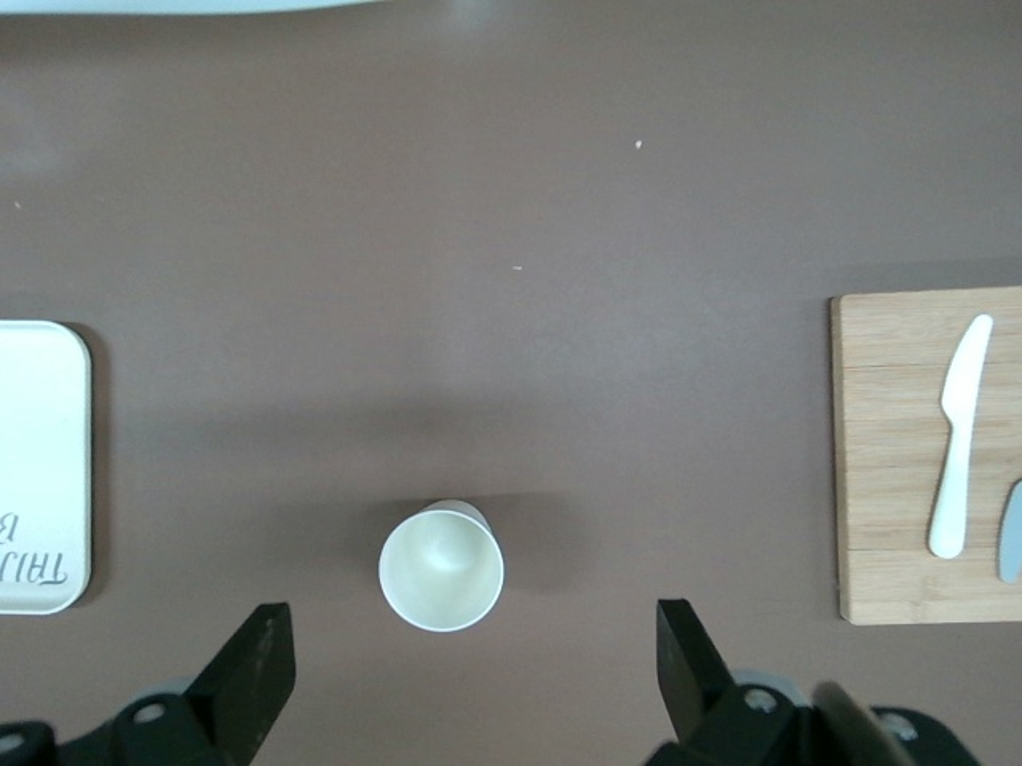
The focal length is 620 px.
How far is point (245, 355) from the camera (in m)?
0.464
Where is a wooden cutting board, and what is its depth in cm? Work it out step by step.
Pixel: (896, 339)
Opposite edges: (926, 293), (935, 622)
Apparent span = sqrt((935 - 926)^2 + (622 - 293)^2) = 329 px
Actual span: about 23.5 cm
Distance from the camera = focal length * actual span / apparent span = 620 * 23.5 / 329 = 44.3 cm
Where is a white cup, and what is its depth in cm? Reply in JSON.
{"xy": [441, 562], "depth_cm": 45.8}
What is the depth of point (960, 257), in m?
0.447
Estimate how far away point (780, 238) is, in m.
0.451
